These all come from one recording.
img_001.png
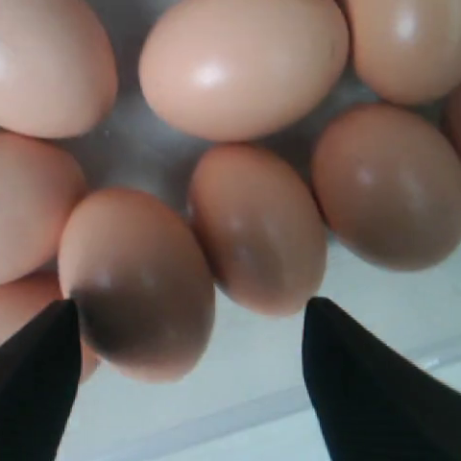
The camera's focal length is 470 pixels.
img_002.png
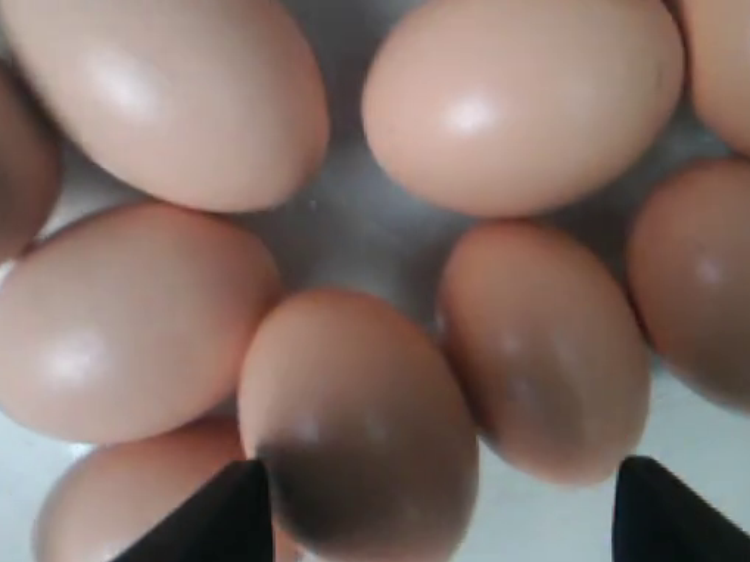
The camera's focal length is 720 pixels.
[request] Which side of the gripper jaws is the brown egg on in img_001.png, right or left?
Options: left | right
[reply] right
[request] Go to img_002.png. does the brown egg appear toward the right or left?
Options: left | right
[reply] right
